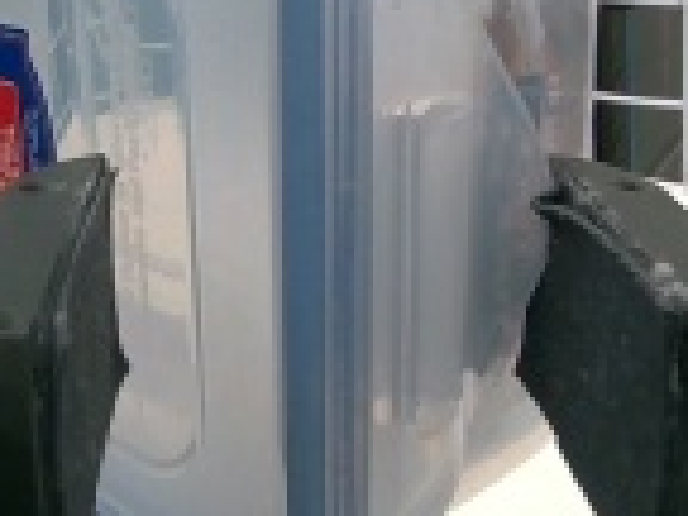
Q: Determine whether the surface at [169, 107] or the surface at [16, 69] is closer to the camera.
A: I'd say the surface at [169, 107].
Q: distance camera the surface at [613, 475]
A rough figure will do.
A: 9 centimeters from the camera.
Q: How much distance separates the camera from the surface at [604, 418]? A rough figure will do.
A: The depth is 9 centimeters.
Q: Depth estimate for the surface at [83, 269], please. A rough figure will do.
A: Estimated at 9 centimeters.
Q: Need depth of the surface at [365, 222] from the camera. A rough figure will do.
A: Somewhere near 9 centimeters.
Q: Give the depth of the surface at [604, 365] relative to the camera. A rough figure will do.
A: I'd say 9 centimeters.
